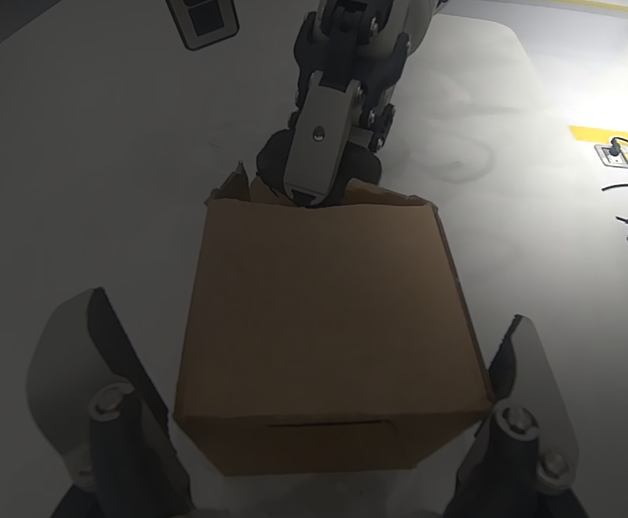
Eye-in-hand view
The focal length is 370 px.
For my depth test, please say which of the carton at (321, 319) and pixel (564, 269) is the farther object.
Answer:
The more distant is pixel (564, 269).
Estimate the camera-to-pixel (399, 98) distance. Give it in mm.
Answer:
Looks like 355 mm.
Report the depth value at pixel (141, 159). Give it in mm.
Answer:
Roughly 284 mm from the viewpoint.
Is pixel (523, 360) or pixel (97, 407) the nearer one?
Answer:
Pixel (97, 407), it seems.
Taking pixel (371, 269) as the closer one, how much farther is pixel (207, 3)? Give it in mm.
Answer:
By about 92 mm.
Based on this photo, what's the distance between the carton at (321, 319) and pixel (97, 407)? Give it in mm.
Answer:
roughly 57 mm
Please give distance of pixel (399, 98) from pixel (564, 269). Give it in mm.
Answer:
Somewhere around 214 mm.
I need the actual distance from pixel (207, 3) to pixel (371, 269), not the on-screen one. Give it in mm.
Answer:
Roughly 182 mm.
